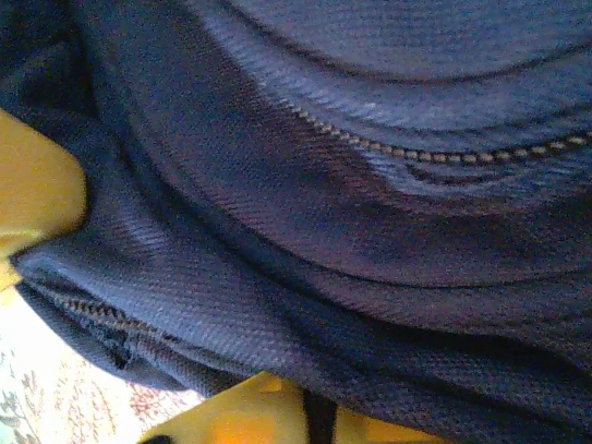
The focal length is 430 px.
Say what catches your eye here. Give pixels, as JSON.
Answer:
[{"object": "zipper", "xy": [454, 156]}]

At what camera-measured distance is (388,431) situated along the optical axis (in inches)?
2.57

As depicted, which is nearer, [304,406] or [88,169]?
[304,406]

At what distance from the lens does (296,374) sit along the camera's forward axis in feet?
0.227

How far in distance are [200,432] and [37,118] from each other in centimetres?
8.2

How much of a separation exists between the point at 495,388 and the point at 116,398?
7.53 inches

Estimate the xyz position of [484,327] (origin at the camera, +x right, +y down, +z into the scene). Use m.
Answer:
(0.030, 0.017, 0.066)

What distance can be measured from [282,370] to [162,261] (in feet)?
0.098

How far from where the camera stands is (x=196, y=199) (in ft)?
0.271

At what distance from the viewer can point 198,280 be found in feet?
0.251

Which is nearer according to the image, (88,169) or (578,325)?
(578,325)

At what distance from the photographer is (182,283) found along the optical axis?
77 mm

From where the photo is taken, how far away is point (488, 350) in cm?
6.6

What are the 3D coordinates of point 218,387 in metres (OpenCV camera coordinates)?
(-0.018, 0.038, 0.098)

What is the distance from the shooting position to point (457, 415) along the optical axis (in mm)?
63

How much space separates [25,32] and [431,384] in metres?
0.145

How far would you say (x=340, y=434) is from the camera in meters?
0.062
